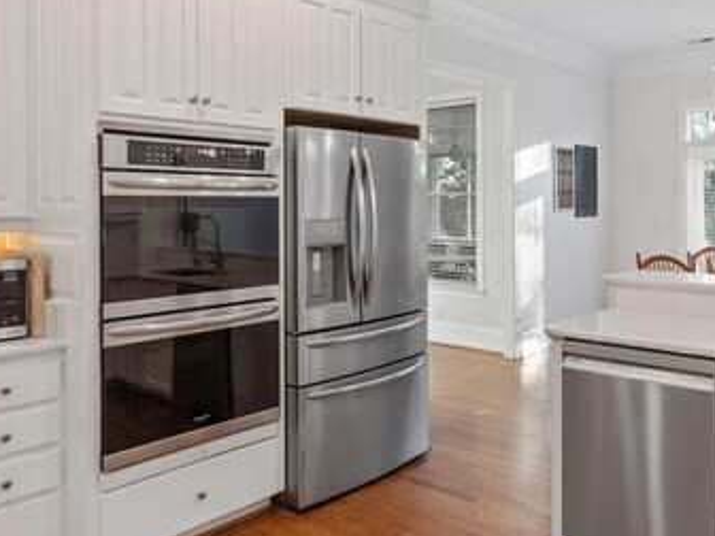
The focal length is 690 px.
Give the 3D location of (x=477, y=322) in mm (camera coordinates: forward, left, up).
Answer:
(6530, -1154, -513)

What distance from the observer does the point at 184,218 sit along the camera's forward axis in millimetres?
2894

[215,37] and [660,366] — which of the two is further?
[215,37]

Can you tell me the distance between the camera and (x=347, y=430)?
3464 millimetres

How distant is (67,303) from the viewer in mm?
2838

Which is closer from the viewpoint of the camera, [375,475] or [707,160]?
[375,475]

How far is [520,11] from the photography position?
5.43 m

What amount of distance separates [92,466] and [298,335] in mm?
938

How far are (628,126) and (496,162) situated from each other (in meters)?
1.97

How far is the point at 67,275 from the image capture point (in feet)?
9.32

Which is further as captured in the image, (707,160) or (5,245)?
(707,160)

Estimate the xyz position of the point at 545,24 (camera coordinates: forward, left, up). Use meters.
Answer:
(5.78, -1.65, 2.14)

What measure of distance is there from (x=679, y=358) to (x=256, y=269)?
1788mm

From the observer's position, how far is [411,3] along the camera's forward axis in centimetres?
369

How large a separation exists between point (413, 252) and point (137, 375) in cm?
147

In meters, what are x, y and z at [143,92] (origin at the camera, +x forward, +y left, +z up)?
(2.78, 0.79, 0.67)

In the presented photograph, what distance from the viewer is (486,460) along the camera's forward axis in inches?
150

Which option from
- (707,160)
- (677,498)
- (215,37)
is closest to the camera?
(677,498)

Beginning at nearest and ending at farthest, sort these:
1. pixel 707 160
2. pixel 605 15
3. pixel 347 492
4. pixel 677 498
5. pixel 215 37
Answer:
pixel 677 498
pixel 215 37
pixel 347 492
pixel 605 15
pixel 707 160

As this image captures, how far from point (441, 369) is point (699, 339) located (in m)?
3.54

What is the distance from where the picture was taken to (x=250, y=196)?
3.07 meters

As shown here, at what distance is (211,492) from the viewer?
123 inches

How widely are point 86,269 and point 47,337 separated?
0.38 m
